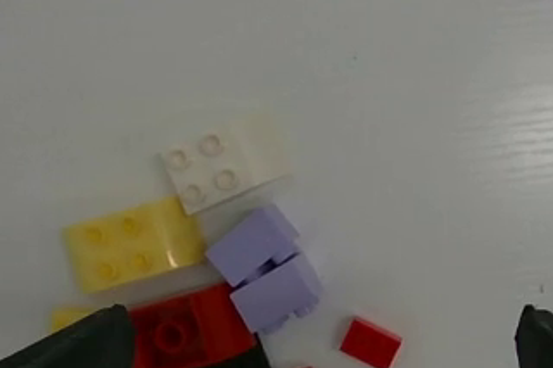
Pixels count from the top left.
1. Which side of the red plate at (190, 330) would you tap to send it toward the middle of the picture, right or left?
Left
2. If the photo were flipped horizontally, which side would the yellow plate at (130, 242) be on, right or left?
Right
